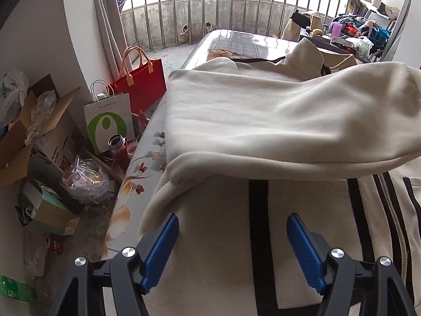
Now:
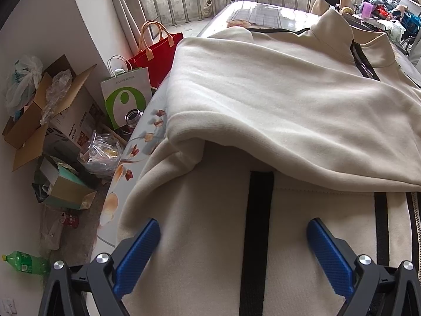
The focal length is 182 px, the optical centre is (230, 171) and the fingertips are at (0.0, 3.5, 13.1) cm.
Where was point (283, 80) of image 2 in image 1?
[262, 100]
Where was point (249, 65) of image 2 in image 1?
[230, 91]
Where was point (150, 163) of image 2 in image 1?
[165, 177]
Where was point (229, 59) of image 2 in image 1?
[213, 88]
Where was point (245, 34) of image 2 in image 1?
[230, 65]
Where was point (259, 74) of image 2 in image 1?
[240, 97]
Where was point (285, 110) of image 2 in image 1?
[264, 122]
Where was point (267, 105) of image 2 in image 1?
[247, 120]
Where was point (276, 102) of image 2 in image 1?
[255, 117]
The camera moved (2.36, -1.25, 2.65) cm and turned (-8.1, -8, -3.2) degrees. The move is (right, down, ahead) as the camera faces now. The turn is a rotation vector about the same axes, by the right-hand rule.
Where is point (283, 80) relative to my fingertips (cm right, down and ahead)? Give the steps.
Same point in image 1: (262, 100)
Lens distortion: too large to triangulate
Depth by eye ≈ 15.5 cm
Right of the camera ≈ 5.2 cm
Down from the camera ≈ -8.9 cm
From the fingertips = (right, down, depth) - fingertips = (5.2, -8.9, 15.5) - (0.0, 3.5, 13.1) = (5.2, -12.4, 2.4) cm
If I closed now, would that point be between the fingertips? no
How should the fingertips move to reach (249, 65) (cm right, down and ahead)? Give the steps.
Same point in image 1: (230, 91)
Lens distortion: too large to triangulate
Depth by eye ≈ 16.1 cm
Right of the camera ≈ 2.0 cm
Down from the camera ≈ -10.8 cm
From the fingertips = (right, down, depth) - fingertips = (2.0, -10.8, 16.1) - (0.0, 3.5, 13.1) = (2.0, -14.3, 3.0) cm
If I closed now, would that point be between the fingertips? no
